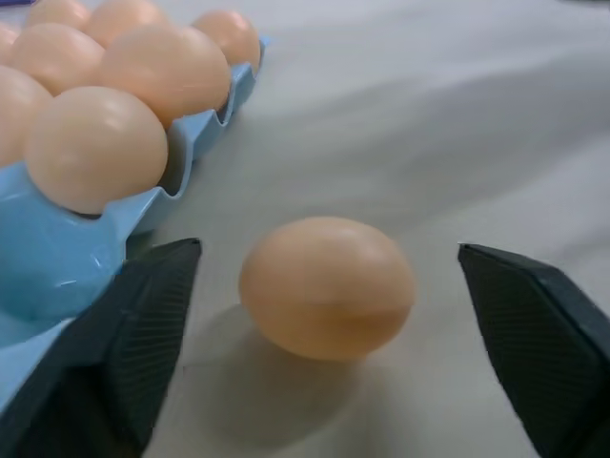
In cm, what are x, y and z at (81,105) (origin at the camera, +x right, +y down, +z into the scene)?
(-7.6, -4.3, 12.7)

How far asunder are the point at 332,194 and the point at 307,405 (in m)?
0.09

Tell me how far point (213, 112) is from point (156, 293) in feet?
0.36

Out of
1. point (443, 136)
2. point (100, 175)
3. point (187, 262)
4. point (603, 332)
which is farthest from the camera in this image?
point (443, 136)

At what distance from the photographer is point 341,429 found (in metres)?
0.10

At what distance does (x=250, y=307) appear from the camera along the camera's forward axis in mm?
104

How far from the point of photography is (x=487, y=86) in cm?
22.8

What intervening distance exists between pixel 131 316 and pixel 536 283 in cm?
7.3

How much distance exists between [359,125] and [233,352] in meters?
0.14

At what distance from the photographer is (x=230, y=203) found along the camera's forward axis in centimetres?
16.8

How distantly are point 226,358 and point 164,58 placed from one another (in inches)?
4.69

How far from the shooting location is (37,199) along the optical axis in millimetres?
125

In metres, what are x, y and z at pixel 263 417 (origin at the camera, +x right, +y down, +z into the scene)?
(-0.012, 0.053, 0.106)

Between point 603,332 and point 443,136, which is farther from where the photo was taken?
point 443,136

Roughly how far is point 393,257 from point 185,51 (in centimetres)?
12.0

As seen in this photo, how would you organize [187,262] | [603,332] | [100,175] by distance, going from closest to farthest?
[603,332]
[187,262]
[100,175]

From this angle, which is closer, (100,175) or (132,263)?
(132,263)

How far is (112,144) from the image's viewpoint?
125 millimetres

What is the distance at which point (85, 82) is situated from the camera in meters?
0.17

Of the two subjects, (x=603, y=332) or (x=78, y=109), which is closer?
(x=603, y=332)

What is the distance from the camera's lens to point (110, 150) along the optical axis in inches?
4.92

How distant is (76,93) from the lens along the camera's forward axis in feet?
0.43

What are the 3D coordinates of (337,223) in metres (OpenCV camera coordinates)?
(0.009, -0.002, 0.107)
